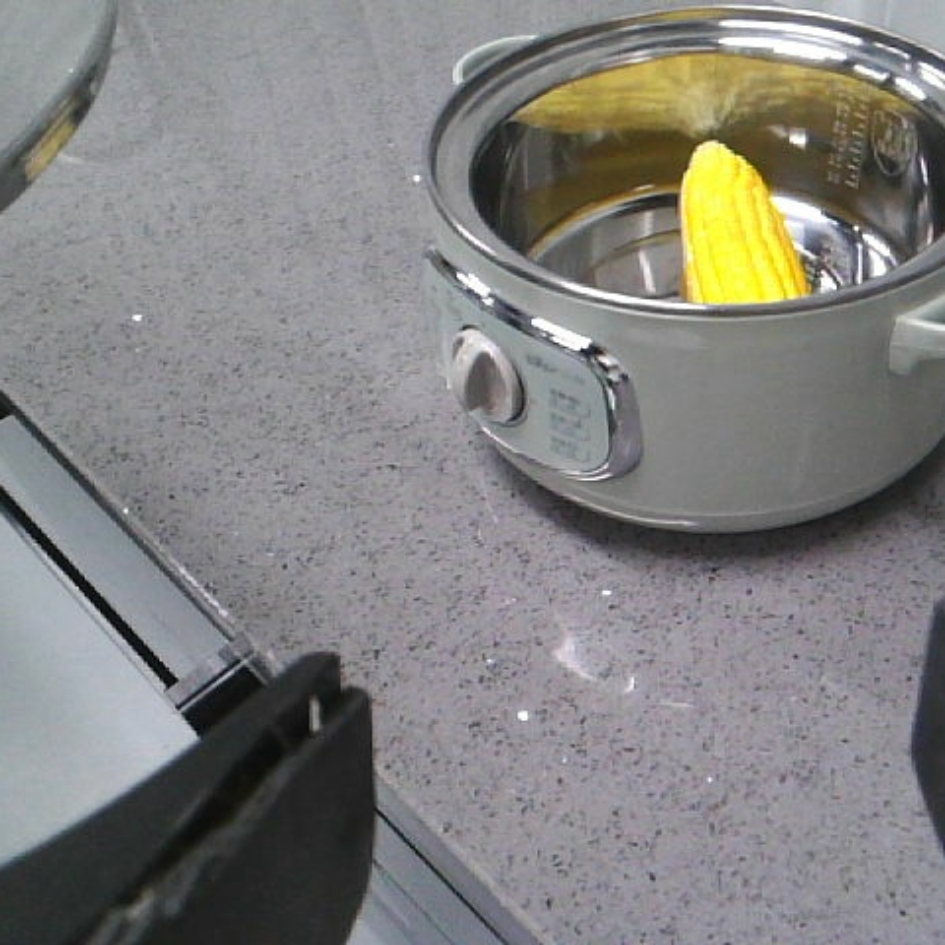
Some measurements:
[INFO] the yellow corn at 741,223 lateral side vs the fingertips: right
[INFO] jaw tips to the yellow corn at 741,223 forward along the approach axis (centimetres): 34
